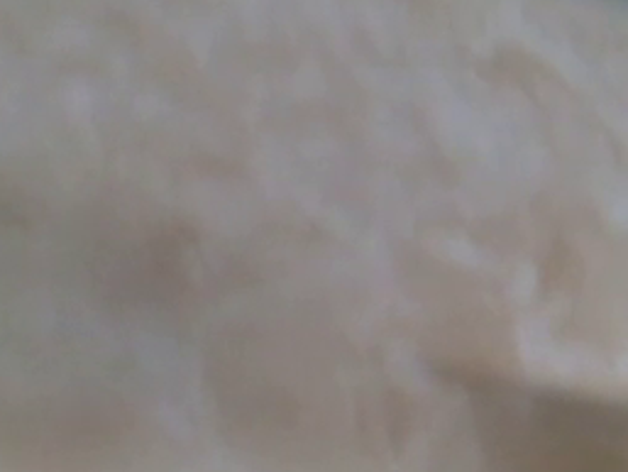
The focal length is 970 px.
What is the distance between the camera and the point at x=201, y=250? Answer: 33.9 cm
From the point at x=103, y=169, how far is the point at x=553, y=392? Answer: 17.8 cm
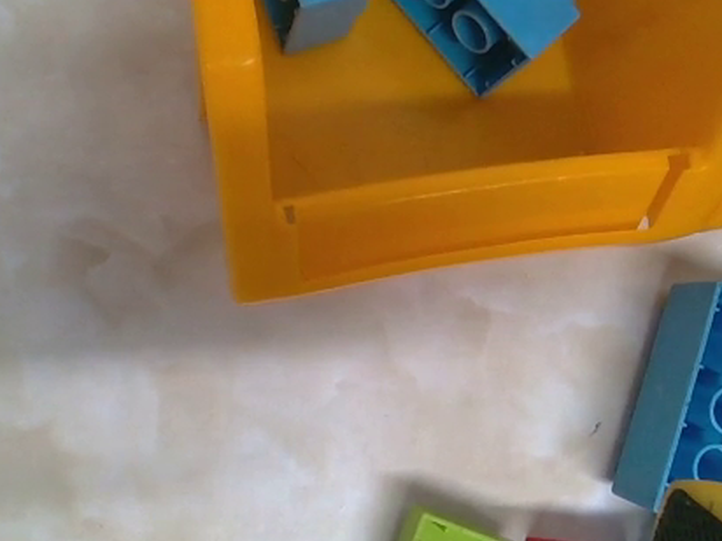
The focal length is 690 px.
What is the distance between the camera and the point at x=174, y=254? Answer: 18.1 cm
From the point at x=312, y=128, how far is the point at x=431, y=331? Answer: 6.6 cm
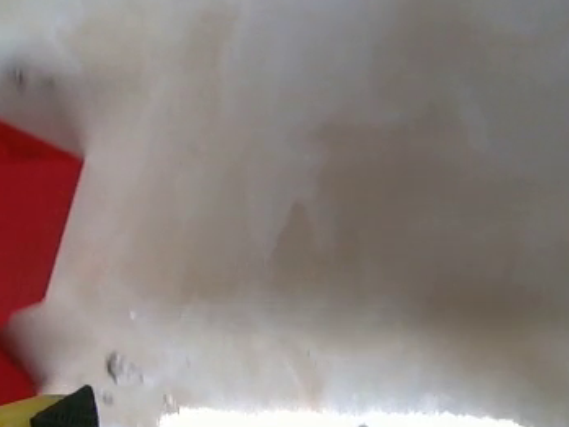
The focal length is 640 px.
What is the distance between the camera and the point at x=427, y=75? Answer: 12.3 cm
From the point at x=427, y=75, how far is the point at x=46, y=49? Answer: 9.1 cm
